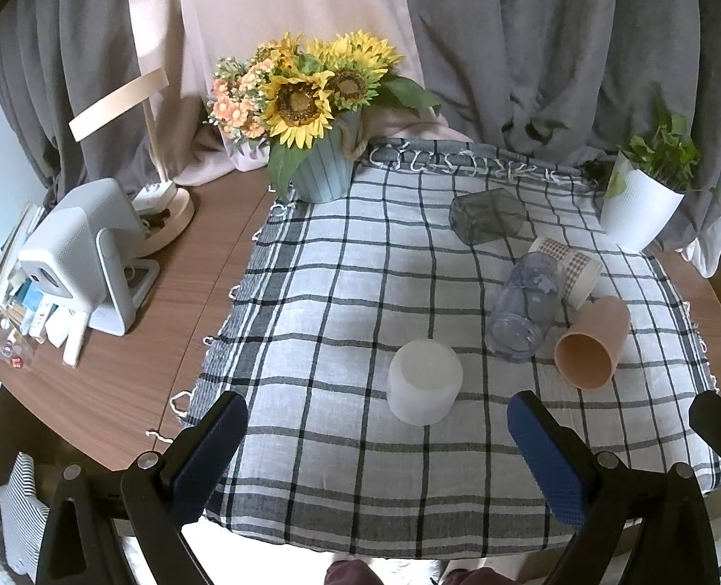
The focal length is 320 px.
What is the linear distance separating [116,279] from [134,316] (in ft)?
0.225

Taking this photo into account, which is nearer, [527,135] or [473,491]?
[473,491]

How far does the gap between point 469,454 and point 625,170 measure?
1.573ft

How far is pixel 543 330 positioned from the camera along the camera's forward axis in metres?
0.277

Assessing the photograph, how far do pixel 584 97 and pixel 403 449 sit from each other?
1.915 feet

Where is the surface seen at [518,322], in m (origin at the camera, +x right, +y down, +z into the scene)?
(0.150, 0.028, 0.277)

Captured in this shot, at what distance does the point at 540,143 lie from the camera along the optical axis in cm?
49.7

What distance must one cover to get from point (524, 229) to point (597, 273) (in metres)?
0.155

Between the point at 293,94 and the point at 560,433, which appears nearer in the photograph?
the point at 560,433

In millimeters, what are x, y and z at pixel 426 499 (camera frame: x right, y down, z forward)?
(55, 181, 231)

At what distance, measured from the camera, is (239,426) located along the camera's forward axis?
0.318ft

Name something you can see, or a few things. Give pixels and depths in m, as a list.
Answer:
- white frosted cup (424, 380): 0.243 m
- wooden table (133, 366): 0.334 m
- checked cloth (330, 289): 0.384 m

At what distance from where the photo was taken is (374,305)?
368 mm

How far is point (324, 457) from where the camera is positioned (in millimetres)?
262

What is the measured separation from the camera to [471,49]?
14.63 inches

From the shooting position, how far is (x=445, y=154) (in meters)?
0.535

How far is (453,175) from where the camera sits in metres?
0.536

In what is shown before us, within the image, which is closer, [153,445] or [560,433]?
[560,433]
